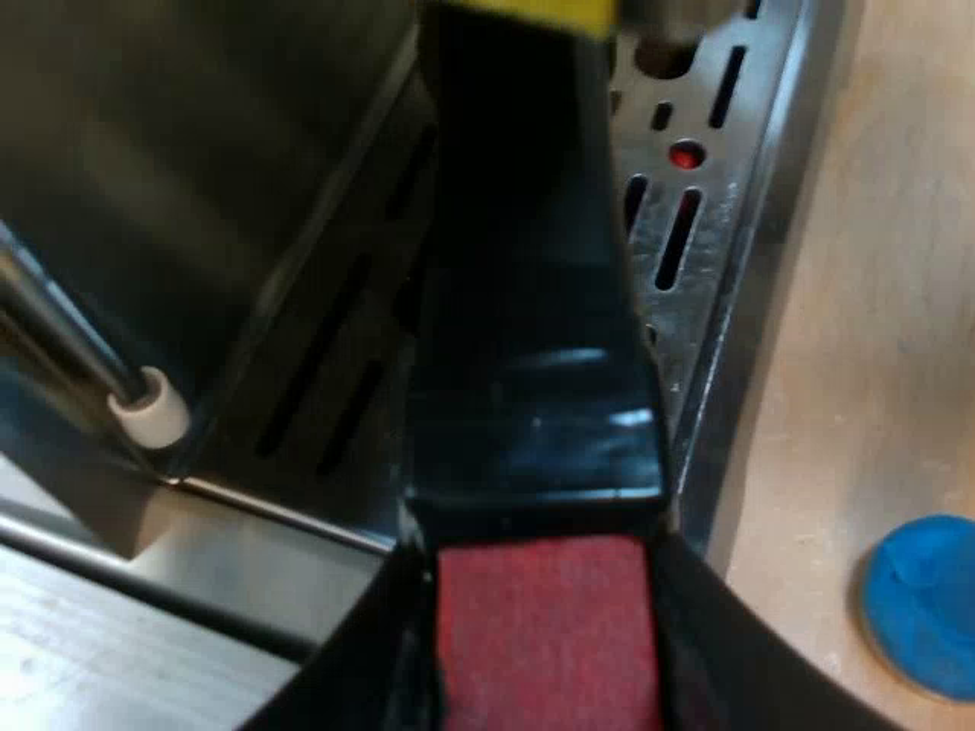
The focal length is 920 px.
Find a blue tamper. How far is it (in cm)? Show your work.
Pixel: (923, 600)
Endpoints: (917, 520), (917, 683)
Apparent span = 683 - 520 = 163 px
Real span ≈ 4.3 cm
Depth = focal length * real span / apparent span = 920 * 4.3 / 163 = 24.3 cm
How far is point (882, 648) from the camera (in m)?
0.25
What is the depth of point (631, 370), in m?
0.09
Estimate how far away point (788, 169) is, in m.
0.27
